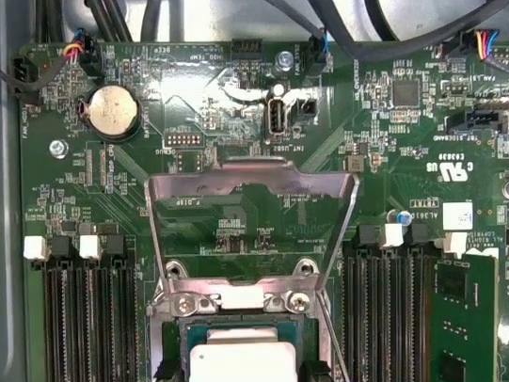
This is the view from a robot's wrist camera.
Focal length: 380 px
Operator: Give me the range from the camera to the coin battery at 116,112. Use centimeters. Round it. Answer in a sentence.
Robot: The coin battery at 116,112 has a depth from the camera of 15cm.
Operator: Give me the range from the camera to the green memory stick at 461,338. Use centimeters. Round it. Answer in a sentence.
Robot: The green memory stick at 461,338 has a depth from the camera of 14cm.
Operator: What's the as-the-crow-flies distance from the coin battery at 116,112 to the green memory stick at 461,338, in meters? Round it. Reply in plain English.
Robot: Straight-line distance, the coin battery at 116,112 to the green memory stick at 461,338: 0.16m.
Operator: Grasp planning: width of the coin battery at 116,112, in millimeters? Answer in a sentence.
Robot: From the image, the width of the coin battery at 116,112 is estimated at 21mm.
